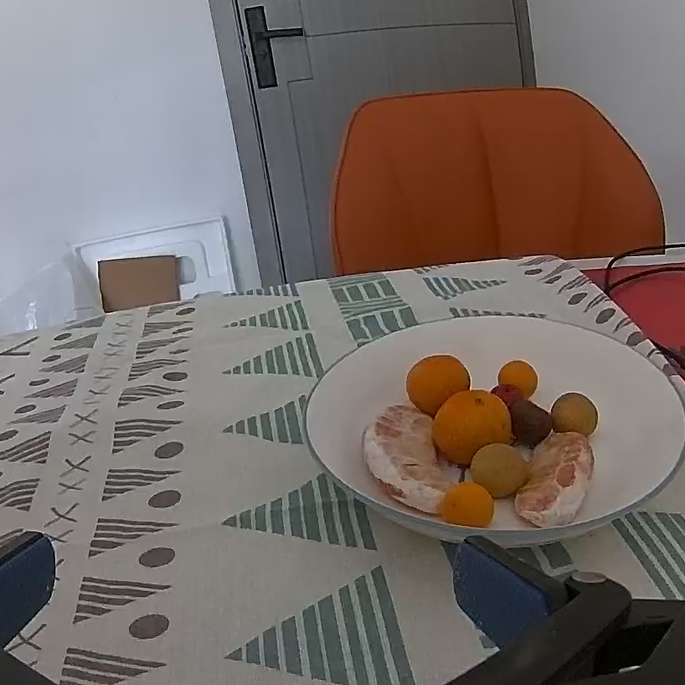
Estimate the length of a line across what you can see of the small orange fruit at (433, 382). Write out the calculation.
Actual size: about 3.7 cm
Endpoints: (411, 400), (461, 361)
Size in pixels = sqrt((461 - 411)^2 + (400 - 361)^2) = 63 px
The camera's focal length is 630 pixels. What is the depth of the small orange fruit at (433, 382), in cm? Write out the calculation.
Distance = focal length * actual size / size in pixels = 630 * 3.7 / 63 = 37.0 cm
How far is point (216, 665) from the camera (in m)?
0.24
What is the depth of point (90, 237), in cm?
180.0
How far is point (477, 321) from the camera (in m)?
0.39
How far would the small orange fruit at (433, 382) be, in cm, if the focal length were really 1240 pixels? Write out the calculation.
Distance = focal length * actual size / size in pixels = 1240 * 3.7 / 63 = 72.8 cm
